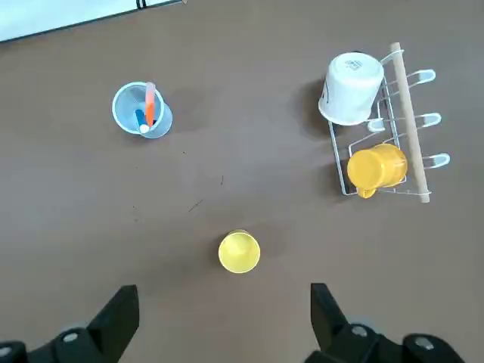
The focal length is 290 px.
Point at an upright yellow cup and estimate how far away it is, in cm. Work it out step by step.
Position in the image: (240, 252)
Edges: (224, 237), (253, 267)
Apparent span = sqrt((253 - 224)^2 + (267 - 237)^2) = 42 px
Physical span ≈ 8.5 cm
Depth = focal length * physical span / apparent span = 290 * 8.5 / 42 = 58.7 cm
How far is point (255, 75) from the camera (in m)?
0.61
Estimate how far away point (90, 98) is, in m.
0.60
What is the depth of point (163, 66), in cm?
60.2
